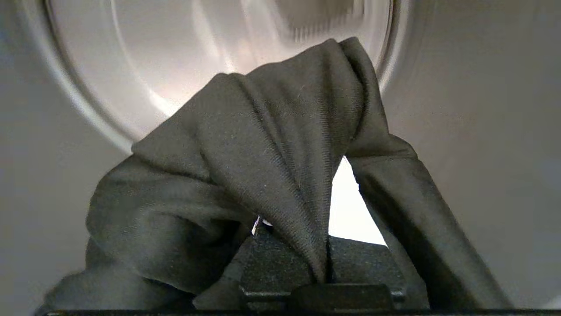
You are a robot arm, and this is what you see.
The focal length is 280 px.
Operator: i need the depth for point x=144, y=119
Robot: 23.5 in
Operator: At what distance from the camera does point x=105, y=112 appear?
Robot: 23.1 in
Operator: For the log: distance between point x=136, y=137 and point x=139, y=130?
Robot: 0.6 in
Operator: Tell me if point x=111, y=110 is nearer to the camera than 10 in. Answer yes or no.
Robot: no
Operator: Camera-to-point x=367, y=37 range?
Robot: 20.6 in
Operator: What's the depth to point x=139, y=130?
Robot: 23.4 in
